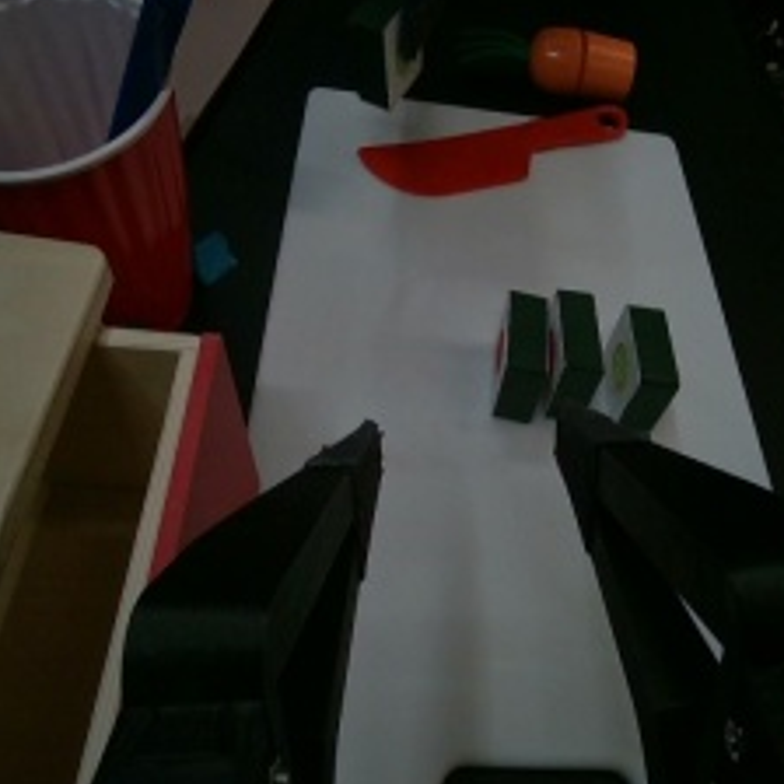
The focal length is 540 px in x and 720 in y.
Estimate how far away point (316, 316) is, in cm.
28.9
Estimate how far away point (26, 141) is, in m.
0.240
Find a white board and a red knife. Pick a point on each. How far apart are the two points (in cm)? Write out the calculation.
White board: pixel (400, 299), depth: about 30.1 cm
Red knife: pixel (488, 148), depth: about 36.3 cm
Offset in the image plane: about 9.7 cm
Depth offset = 36.3 - 30.1 = 6.2 cm
Straight-line distance = sqrt(offset in the image plane^2 + depth offset^2) = sqrt(9.7^2 + 6.2^2) = 11.5 cm
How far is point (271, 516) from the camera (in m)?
0.096
